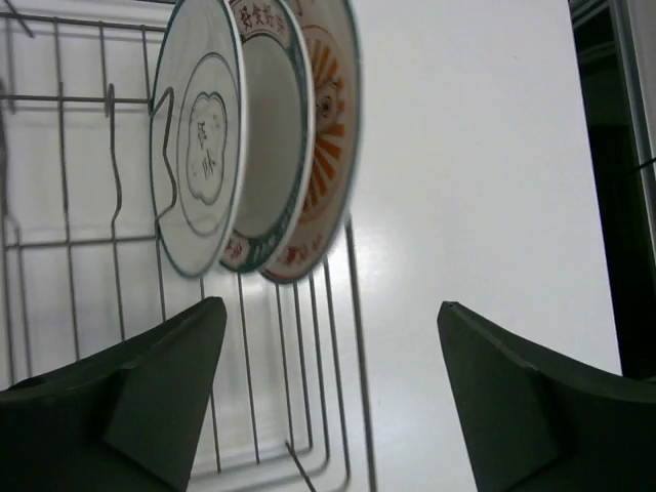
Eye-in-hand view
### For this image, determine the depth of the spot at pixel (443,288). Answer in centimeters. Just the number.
42.0

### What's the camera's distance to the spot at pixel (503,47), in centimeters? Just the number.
47.1

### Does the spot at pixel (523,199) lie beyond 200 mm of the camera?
Yes.

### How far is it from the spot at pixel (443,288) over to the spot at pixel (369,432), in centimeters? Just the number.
16.0

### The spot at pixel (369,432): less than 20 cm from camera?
No.

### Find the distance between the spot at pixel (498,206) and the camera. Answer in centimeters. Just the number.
45.0

